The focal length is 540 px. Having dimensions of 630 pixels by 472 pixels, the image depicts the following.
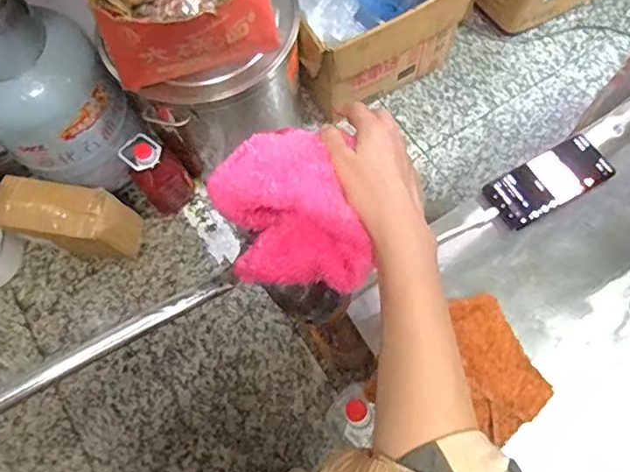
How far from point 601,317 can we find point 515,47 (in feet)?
4.33

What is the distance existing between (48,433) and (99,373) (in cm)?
18.2

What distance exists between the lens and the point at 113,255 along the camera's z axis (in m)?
1.52

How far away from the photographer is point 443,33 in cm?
151.3

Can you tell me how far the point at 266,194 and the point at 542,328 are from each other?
417 mm

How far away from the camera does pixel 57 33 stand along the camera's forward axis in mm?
1147

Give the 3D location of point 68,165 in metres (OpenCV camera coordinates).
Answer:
(-0.595, -0.172, 1.315)

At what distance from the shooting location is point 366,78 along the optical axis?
1.49 m

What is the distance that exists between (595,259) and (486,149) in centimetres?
100.0

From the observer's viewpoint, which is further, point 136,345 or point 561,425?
point 136,345

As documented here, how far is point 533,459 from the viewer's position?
609 millimetres

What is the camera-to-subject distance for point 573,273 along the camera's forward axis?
652 millimetres

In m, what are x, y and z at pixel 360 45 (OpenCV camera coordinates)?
(0.116, -0.479, 1.351)

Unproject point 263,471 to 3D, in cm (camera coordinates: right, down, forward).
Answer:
(-12.2, 56.5, 130.3)

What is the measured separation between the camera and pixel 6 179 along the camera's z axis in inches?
50.87

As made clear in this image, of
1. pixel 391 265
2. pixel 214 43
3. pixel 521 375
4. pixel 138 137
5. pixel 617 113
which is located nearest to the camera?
pixel 391 265

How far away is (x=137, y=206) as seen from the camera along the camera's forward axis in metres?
1.55

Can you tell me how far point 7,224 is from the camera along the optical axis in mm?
1252

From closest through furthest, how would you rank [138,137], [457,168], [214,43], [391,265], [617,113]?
1. [391,265]
2. [617,113]
3. [214,43]
4. [138,137]
5. [457,168]

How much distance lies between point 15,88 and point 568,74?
1533mm

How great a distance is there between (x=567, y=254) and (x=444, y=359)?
0.38 m

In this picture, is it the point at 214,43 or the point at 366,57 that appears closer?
the point at 214,43
